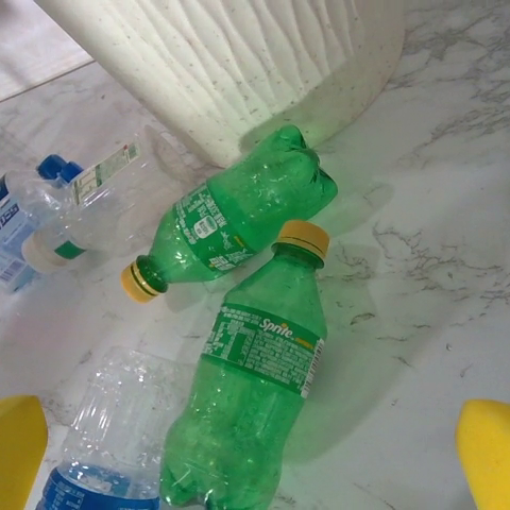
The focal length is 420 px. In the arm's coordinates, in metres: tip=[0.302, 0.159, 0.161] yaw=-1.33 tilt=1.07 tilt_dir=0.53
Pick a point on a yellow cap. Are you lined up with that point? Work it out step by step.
Yellow cap: pixel (299, 233)
Going straight down, the gripper lands at: (392, 476)
Error right in the picture ≈ -0.021 m
Error up in the picture ≈ 0.121 m
Picture right, in the arm's axes = (cos(yaw), sin(yaw)) = (cos(-1.33), sin(-1.33)) = (0.238, -0.971)
Picture up, in the arm's axes = (-sin(yaw), cos(yaw)) = (0.971, 0.238)
Move = error right · picture right + error up · picture up = -0.021 · (0.238, -0.971) + 0.121 · (0.971, 0.238) = (0.112, 0.049) m
Goal = tip + move = (0.302, 0.159) + (0.112, 0.049) = (0.414, 0.208) m
Distance to move = √(0.112² + 0.049²) = 0.122 m
Lined up (within 0.02 m)? 0.122 ≥ 0.02, so no
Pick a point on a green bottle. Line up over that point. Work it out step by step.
Green bottle: pixel (223, 446)
Going straight down, the gripper lands at: (392, 476)
Error right in the picture ≈ -0.068 m
Error up in the picture ≈ 0.013 m
Picture right, in the arm's axes = (cos(yaw), sin(yaw)) = (cos(-1.33), sin(-1.33)) = (0.238, -0.971)
Picture up, in the arm's axes = (-sin(yaw), cos(yaw)) = (0.971, 0.238)
Move = error right · picture right + error up · picture up = -0.068 · (0.238, -0.971) + 0.013 · (0.971, 0.238) = (-0.004, 0.069) m
Goal = tip + move = (0.302, 0.159) + (-0.004, 0.069) = (0.298, 0.228) m
Distance to move = √((-0.004)² + 0.069²) = 0.069 m
Lined up already (within 0.02 m)? 0.069 ≥ 0.02, so no
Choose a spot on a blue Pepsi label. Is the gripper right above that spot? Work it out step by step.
Blue Pepsi label: pixel (63, 494)
Going straight down, the gripper lands at: (392, 476)
Error right in the picture ≈ -0.150 m
Error up in the picture ≈ -0.007 m
Picture right, in the arm's axes = (cos(yaw), sin(yaw)) = (cos(-1.33), sin(-1.33)) = (0.238, -0.971)
Picture up, in the arm's axes = (-sin(yaw), cos(yaw)) = (0.971, 0.238)
Move = error right · picture right + error up · picture up = -0.150 · (0.238, -0.971) + (-0.007) · (0.971, 0.238) = (-0.042, 0.144) m
Goal = tip + move = (0.302, 0.159) + (-0.042, 0.144) = (0.260, 0.303) m
Distance to move = √((-0.042)² + 0.144²) = 0.150 m
Lined up (within 0.02 m)? 0.150 ≥ 0.02, so no
